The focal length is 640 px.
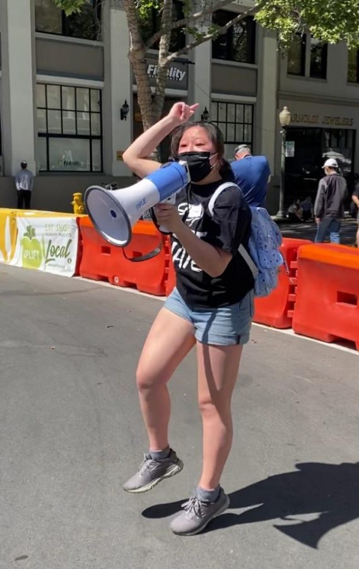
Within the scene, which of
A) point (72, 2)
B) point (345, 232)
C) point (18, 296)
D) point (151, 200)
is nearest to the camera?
point (151, 200)

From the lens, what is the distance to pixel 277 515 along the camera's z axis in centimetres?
326

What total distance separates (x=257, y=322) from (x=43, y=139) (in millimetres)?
13789

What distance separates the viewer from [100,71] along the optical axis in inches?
781

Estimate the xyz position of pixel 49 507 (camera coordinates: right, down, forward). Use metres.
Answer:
(-0.67, 1.14, 3.31)

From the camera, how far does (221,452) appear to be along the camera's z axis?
304 centimetres

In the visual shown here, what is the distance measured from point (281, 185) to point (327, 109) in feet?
22.1

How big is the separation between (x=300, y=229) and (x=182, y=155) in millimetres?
16809

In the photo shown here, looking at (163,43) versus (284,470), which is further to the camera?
(163,43)

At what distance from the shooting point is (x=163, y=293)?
28.6 feet

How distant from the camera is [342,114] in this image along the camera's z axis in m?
26.8

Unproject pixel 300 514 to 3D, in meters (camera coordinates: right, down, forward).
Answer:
(0.61, 1.17, 3.28)

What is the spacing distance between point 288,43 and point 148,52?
5408mm

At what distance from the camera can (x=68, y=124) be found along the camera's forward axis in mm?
19766

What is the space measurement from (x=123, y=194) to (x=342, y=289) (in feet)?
14.2

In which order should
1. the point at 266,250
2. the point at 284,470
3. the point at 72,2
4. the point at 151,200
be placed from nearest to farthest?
the point at 151,200 < the point at 266,250 < the point at 284,470 < the point at 72,2

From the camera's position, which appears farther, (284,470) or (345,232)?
(345,232)

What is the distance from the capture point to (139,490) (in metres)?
3.33

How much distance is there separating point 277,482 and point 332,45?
25487mm

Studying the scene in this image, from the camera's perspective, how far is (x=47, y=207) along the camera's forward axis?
19297mm

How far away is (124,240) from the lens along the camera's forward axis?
2.54 metres

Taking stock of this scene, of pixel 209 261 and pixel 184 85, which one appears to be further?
pixel 184 85

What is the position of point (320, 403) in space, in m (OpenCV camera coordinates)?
(1.06, 0.89, 4.83)
